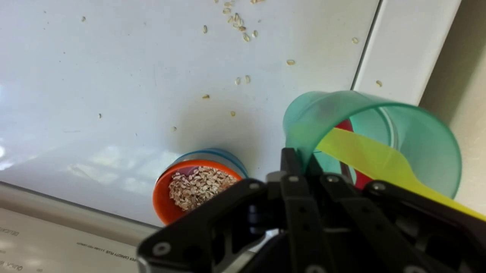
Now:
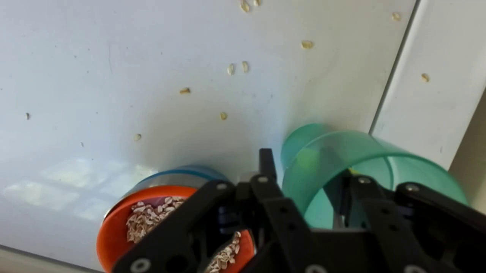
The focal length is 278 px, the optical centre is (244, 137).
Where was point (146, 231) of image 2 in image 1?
[181, 192]
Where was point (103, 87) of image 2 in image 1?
[150, 94]
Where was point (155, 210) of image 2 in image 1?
[187, 178]
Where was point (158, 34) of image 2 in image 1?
[187, 57]
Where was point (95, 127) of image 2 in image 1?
[145, 122]
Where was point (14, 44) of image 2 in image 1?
[92, 66]
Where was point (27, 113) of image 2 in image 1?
[99, 114]
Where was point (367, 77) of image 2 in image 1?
[335, 84]
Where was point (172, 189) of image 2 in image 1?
[198, 162]
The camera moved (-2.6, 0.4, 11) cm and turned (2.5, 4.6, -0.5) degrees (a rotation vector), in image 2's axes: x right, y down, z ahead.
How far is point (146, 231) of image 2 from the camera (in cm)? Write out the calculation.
In image 1: (181, 192)
Lens distortion: small
Without the rotation = (181, 192) rotated by (-2.5, -4.6, 0.5) degrees = (156, 205)
Shift in y = 205 - 231 = -26 px
Pixels from centre = 205 - 137 = 68 px
Depth = (focal length · move down - pixels from centre · move ahead) / shift = (278 · 0.4 - 68 · 11) / (-26) = (111.2 - 748) / (-26) = -636.8 / (-26) = 24.5 cm
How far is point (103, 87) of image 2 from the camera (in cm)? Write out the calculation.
In image 1: (150, 94)
Lens distortion: small
Without the rotation = (150, 94) rotated by (-2.5, -4.6, 0.5) degrees = (125, 104)
Shift in x = 125 - 103 = 22 px
Pixels from centre = 125 - 244 = -119 px
Depth = (focal length · move right - pixels from centre · move ahead) / shift = (278 · (-2.6) - (-119) · 11) / 22 = (-722.8 - (-1309)) / 22 = 586.2 / 22 = 26.6 cm
